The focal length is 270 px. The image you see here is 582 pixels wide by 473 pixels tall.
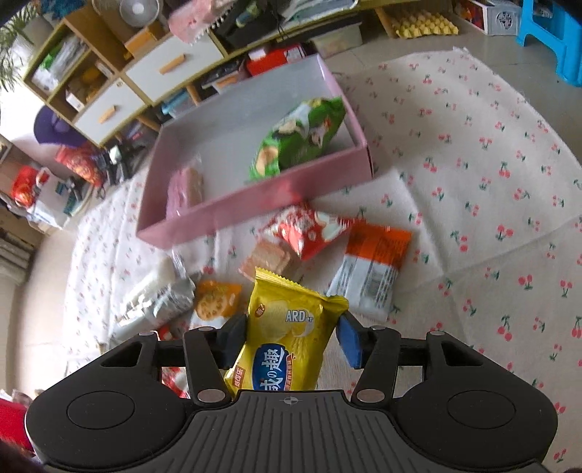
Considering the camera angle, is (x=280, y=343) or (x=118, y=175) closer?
(x=280, y=343)

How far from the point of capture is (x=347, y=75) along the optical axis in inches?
12.30

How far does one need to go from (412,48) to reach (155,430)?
1181mm

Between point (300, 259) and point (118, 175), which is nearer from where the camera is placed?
point (300, 259)

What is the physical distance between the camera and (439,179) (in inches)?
8.34

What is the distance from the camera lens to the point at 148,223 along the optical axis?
283mm

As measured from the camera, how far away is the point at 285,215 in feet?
0.776

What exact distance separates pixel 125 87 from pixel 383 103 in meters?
1.077

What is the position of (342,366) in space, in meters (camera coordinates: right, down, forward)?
(0.038, 0.086, 0.187)

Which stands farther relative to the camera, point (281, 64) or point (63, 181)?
point (63, 181)

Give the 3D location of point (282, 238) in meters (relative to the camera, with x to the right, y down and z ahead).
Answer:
(-0.008, -0.011, 0.230)

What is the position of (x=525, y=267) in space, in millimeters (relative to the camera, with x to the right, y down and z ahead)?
(183, 13, 154)

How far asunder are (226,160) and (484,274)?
0.310 meters

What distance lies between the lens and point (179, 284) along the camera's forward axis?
9.39 inches

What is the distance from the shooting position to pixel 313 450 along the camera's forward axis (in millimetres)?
43

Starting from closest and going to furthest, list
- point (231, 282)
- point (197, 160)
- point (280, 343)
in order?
point (280, 343), point (231, 282), point (197, 160)

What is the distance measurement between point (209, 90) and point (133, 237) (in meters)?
0.970

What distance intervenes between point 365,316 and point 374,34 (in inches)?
47.65

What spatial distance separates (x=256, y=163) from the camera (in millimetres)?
250

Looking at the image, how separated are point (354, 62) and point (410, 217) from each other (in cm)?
92.2

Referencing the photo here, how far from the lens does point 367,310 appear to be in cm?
19.0

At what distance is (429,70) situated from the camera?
0.261 m

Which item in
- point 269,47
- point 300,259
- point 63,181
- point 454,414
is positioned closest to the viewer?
point 454,414
